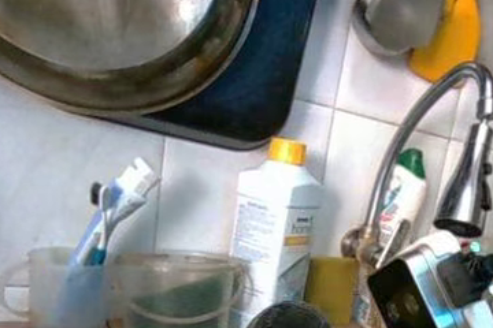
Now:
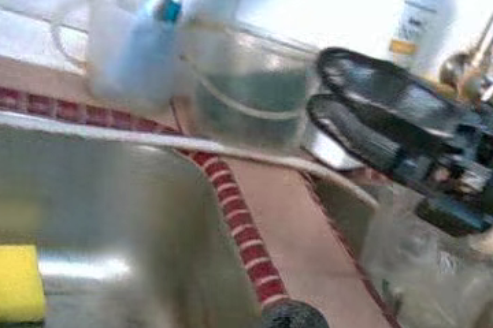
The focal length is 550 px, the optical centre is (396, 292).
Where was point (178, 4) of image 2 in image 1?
[103, 250]
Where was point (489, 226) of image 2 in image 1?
moved
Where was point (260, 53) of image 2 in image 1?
[178, 274]
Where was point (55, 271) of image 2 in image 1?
out of view
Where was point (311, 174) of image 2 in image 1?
out of view
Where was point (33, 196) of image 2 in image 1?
out of view
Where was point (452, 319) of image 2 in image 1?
out of view
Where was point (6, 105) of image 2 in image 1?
out of view
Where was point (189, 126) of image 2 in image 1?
out of view
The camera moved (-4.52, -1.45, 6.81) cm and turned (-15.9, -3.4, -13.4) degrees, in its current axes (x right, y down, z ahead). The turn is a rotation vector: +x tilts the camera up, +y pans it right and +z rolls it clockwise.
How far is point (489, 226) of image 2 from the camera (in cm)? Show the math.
Same point in image 1: it moved, so can't triangulate
Estimated depth ≈ 26.1 cm
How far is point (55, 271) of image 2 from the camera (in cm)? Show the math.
Same point in image 1: out of view, so can't triangulate
Estimated depth ≈ 47.3 cm
